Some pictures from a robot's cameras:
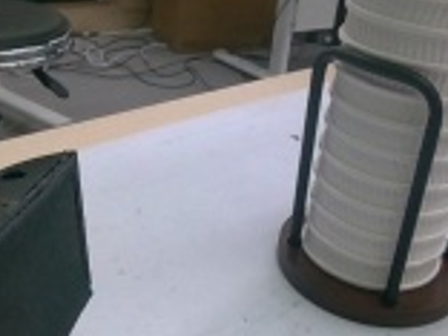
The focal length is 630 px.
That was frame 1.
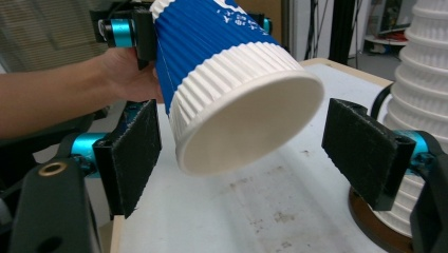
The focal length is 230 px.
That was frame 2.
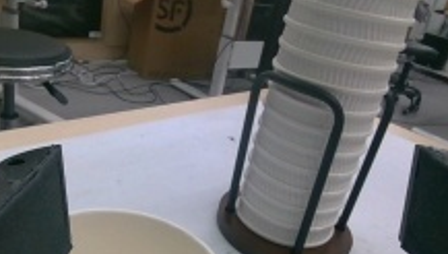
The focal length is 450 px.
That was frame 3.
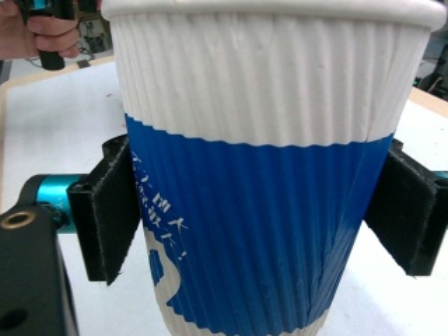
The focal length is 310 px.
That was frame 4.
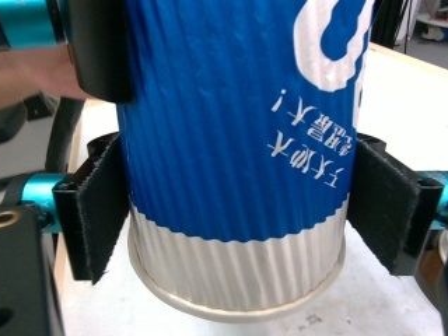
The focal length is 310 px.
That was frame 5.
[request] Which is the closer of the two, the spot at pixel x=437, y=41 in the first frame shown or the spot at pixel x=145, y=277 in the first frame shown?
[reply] The spot at pixel x=437, y=41 in the first frame shown.
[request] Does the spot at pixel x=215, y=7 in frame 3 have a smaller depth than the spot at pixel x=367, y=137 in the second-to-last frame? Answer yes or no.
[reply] No.
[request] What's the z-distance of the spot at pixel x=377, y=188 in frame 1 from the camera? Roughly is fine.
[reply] Approx. 290 mm.
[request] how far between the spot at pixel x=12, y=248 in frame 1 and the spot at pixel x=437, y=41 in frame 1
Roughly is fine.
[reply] Approx. 221 mm.
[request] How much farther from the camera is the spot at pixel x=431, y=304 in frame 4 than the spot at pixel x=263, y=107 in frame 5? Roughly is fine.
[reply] 147 mm.
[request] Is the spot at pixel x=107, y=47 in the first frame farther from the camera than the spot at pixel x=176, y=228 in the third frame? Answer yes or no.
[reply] Yes.
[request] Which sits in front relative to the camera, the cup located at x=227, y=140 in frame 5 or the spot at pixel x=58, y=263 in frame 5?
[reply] The cup located at x=227, y=140 in frame 5.
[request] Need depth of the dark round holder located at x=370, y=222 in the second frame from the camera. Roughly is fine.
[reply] Approx. 216 mm.
